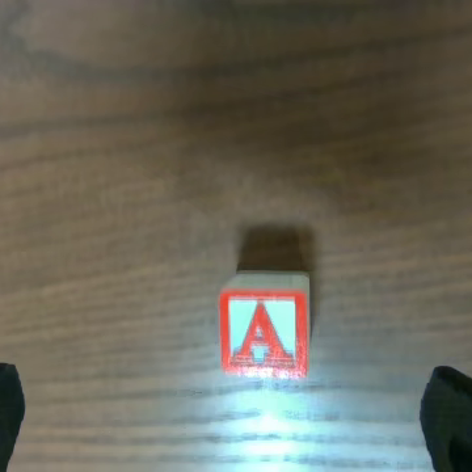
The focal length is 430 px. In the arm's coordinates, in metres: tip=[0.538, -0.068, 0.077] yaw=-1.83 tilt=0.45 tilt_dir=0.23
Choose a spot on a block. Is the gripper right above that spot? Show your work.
Block: pixel (266, 333)
Spot straight below the gripper: (247, 326)
Error right in the image ≈ 0.007 m
Error up in the image ≈ -0.001 m
Image right, in the arm's axes = (cos(yaw), sin(yaw)) = (cos(-1.83), sin(-1.83)) = (-0.256, -0.967)
Image up, in the arm's axes = (-sin(yaw), cos(yaw)) = (0.967, -0.256)
Move = error right × image right + error up × image up = 0.007 × (-0.256, -0.967) + (-0.001) × (0.967, -0.256) = (-0.003, -0.007) m
Target = tip + move = (0.538, -0.068) + (-0.003, -0.007) = (0.535, -0.075) m
Distance to move = √((-0.003)² + (-0.007)²) = 0.008 m
Lined up (within 0.02 m)? 0.008 < 0.02, so yes
